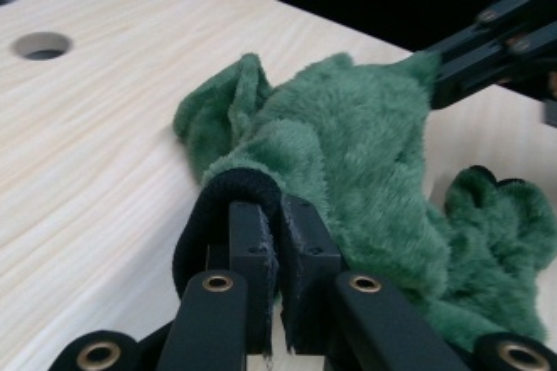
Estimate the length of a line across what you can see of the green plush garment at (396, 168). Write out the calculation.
True size ≈ 23.5 cm
Edge pixels: (234, 64), (546, 265)
Size in the image = sqrt((546 - 234)^2 + (265 - 64)^2) = 371 px
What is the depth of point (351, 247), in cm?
14.6
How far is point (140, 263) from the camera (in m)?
0.206
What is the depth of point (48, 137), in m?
0.258
